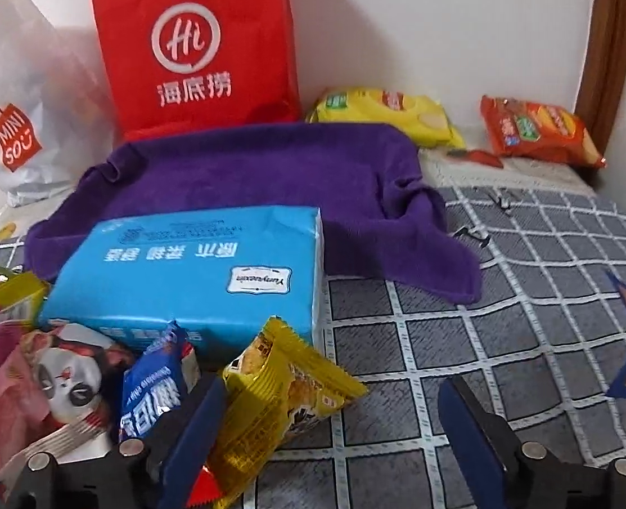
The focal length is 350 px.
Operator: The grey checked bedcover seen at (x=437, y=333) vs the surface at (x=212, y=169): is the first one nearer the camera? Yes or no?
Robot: Yes
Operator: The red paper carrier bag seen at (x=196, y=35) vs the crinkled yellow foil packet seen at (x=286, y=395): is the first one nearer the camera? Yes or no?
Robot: No
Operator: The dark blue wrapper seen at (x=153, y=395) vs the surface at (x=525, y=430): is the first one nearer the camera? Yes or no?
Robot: Yes
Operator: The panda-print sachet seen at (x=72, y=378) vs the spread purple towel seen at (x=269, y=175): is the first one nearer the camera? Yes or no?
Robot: Yes
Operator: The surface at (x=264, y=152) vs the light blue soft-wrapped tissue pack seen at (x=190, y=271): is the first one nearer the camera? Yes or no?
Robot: No
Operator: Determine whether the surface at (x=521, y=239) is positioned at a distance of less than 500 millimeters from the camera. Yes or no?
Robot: Yes
